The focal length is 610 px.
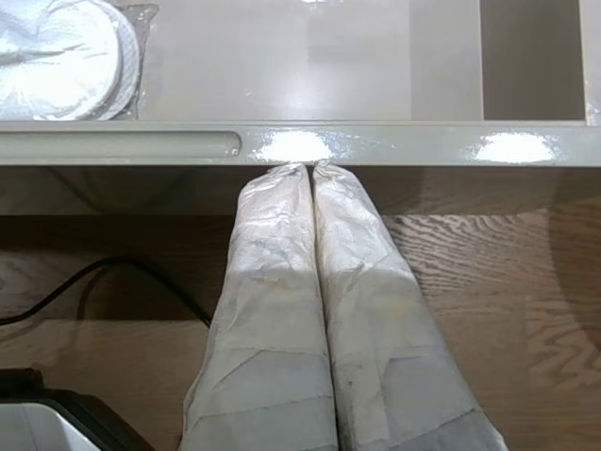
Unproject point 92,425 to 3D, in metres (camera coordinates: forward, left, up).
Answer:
(0.606, 0.211, -0.202)

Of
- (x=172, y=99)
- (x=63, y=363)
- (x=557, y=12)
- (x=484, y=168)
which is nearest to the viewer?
(x=484, y=168)

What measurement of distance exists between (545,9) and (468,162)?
0.161 metres

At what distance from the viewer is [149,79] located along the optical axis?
1.524 ft

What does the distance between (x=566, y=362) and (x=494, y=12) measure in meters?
0.583

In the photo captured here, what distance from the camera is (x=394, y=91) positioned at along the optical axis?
0.475m

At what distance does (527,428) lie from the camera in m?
0.856

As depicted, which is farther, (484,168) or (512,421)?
(512,421)

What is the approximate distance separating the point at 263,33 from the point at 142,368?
1.735ft

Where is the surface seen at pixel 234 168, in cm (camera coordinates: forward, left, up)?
(27.3, 3.0, 2.5)

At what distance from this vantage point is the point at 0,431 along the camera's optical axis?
576 millimetres

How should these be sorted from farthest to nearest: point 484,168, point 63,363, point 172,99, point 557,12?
point 63,363 → point 172,99 → point 557,12 → point 484,168

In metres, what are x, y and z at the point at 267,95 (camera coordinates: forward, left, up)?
(0.469, 0.026, 0.099)

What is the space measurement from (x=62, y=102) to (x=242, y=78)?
134 mm

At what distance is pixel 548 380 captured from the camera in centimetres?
86.4

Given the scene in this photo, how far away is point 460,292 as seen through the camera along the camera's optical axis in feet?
2.844

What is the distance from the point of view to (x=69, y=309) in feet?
2.717

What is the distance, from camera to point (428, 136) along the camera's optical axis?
10.74 inches

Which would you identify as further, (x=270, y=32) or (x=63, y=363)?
(x=63, y=363)

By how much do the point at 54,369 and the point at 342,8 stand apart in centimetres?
62.3

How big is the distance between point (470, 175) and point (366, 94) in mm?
191

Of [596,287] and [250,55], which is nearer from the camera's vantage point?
[250,55]

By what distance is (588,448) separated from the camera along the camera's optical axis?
0.859 m
